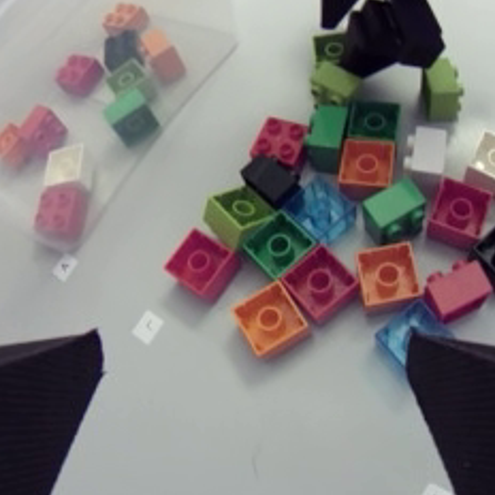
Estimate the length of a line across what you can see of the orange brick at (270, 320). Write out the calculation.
Physical span ~ 3.2 cm
Edge pixels: (246, 336), (295, 305)
Span in pixels = sqrt((295 - 246)**2 + (336 - 305)**2) = 58 px
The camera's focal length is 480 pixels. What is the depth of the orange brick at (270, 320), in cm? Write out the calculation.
Depth = focal length * physical span / span in pixels = 480 * 3.2 / 58 = 26.5 cm
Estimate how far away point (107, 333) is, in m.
0.299
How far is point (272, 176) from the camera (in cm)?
28.5
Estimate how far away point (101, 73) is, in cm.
27.3
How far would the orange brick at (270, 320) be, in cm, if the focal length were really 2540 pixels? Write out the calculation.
Depth = focal length * physical span / span in pixels = 2540 * 3.2 / 58 = 140.1 cm
